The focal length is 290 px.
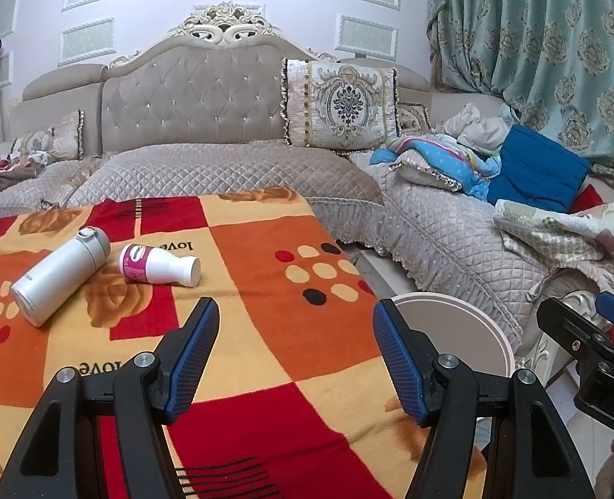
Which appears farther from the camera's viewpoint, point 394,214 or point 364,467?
point 394,214

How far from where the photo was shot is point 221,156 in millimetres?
1210

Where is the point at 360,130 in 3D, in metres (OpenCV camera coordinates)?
(0.300, -0.657, 1.491)

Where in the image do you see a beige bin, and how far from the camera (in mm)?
(454, 317), 475 mm

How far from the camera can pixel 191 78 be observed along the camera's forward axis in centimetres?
127.1

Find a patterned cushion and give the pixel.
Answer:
[340, 103]

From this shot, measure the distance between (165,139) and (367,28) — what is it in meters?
1.546

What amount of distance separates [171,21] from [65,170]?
43.34 inches

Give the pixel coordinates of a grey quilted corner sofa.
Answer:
(229, 172)

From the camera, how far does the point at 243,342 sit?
28.9 cm

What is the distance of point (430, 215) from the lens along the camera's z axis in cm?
99.7

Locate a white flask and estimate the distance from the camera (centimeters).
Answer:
(60,276), 26.4 centimeters

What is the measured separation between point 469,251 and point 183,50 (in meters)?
1.704

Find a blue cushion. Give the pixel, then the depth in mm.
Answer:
(539, 172), 861 mm

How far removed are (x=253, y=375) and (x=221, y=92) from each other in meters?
1.504

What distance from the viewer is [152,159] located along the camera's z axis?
43.71 inches

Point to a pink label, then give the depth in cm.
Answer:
[135, 264], 31.9 cm

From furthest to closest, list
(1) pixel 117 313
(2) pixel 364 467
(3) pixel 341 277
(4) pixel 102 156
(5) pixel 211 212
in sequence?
(4) pixel 102 156 → (5) pixel 211 212 → (3) pixel 341 277 → (1) pixel 117 313 → (2) pixel 364 467

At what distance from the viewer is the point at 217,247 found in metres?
0.436

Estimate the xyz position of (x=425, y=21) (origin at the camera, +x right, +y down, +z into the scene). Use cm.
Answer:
(95.4, -174.5, 158.0)

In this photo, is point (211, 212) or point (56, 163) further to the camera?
point (56, 163)

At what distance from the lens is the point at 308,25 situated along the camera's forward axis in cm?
146.9

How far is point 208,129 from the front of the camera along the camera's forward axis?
1410 millimetres
